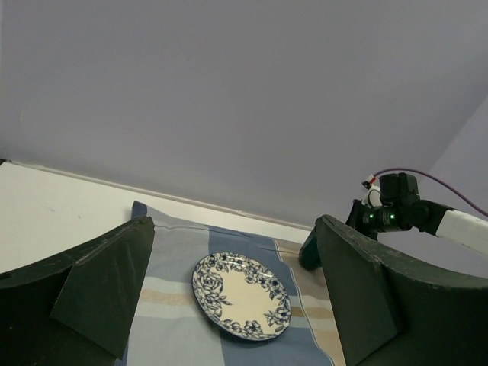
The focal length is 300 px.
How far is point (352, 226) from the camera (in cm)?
70.1
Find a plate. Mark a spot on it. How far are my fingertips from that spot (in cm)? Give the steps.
Where the fingertips would meet: at (234, 219), depth ~ 14.9 cm
Plate: at (239, 293), depth ~ 60.8 cm
Forward = object depth - fingertip depth = 60.8 - 14.9 = 45.9 cm
Right of the fingertips ~ -0.7 cm
Down from the fingertips ~ 20.1 cm
Straight-line distance = sqrt(forward**2 + right**2 + down**2) = sqrt(45.9**2 + (-0.7)**2 + 20.1**2) = 50.1 cm
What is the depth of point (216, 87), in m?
0.695
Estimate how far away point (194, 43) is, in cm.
63.4
